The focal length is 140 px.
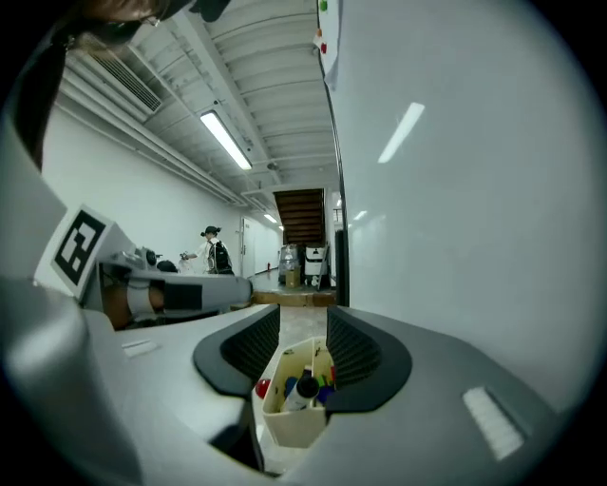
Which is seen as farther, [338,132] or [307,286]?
[307,286]

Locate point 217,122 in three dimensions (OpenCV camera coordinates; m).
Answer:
(-0.880, -1.217, 1.058)

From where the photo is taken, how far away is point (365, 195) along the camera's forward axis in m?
0.13

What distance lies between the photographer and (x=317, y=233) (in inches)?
144.73

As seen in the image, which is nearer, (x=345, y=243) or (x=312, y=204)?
(x=345, y=243)

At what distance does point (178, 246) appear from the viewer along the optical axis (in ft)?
6.13

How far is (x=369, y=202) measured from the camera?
0.12 metres

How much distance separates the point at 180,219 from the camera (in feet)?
6.32

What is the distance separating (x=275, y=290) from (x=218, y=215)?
6.650 ft

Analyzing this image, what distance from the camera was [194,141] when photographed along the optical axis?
1.52 metres

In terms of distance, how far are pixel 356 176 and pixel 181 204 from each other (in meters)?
2.80

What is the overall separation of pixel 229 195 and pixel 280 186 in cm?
112.1

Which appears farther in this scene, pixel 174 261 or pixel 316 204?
pixel 316 204

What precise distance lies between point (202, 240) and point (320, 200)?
9.061ft

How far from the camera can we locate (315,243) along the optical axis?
345.1 centimetres

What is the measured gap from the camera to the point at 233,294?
0.384 feet

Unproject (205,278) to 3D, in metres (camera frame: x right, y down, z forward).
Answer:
(-0.079, 0.029, 0.102)
